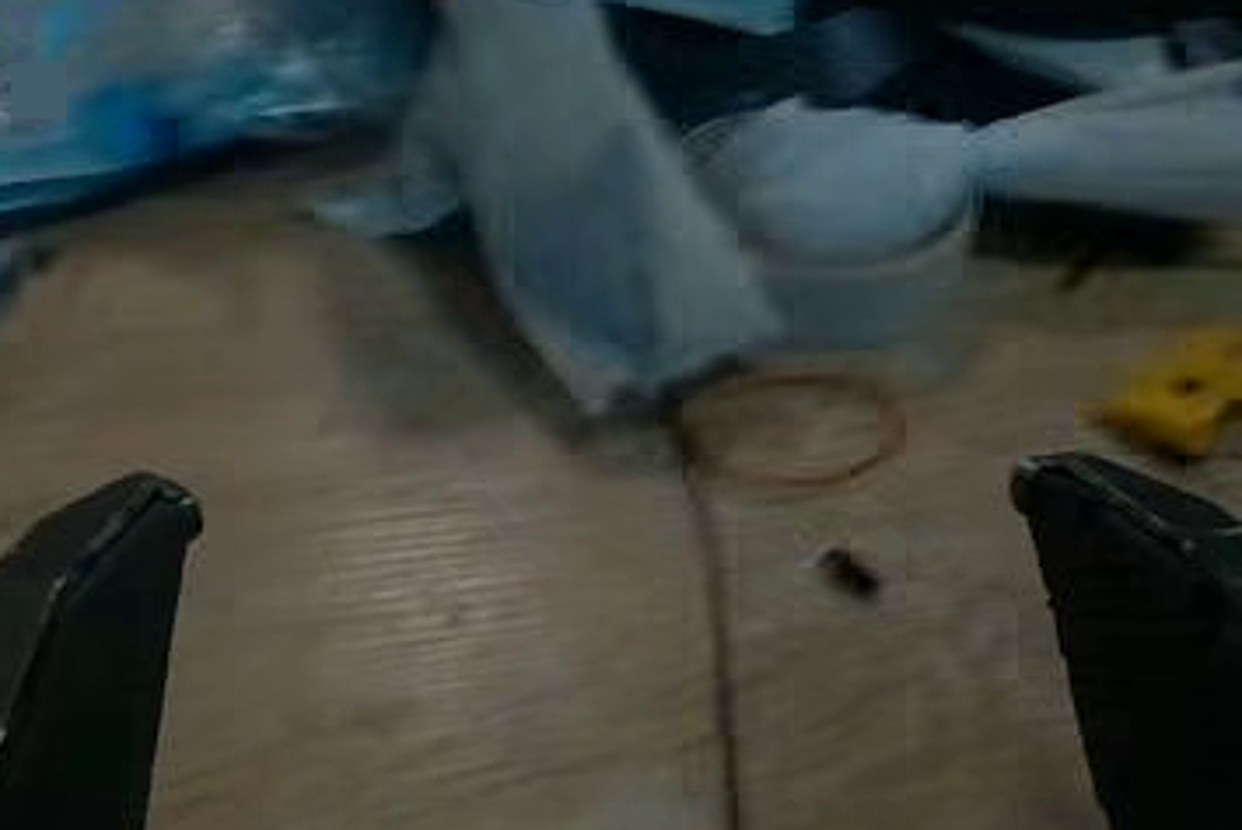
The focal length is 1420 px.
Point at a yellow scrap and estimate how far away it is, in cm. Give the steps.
Pixel: (1187, 386)
Edges: (1161, 355), (1222, 432)
Span in the image = sqrt((1222 - 1161)**2 + (432 - 355)**2) = 98 px
True span ~ 2.3 cm
Depth = focal length * true span / span in the image = 1420 * 2.3 / 98 = 33.3 cm
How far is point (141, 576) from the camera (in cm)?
9.5
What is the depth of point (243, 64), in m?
0.414
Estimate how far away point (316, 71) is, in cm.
41.7
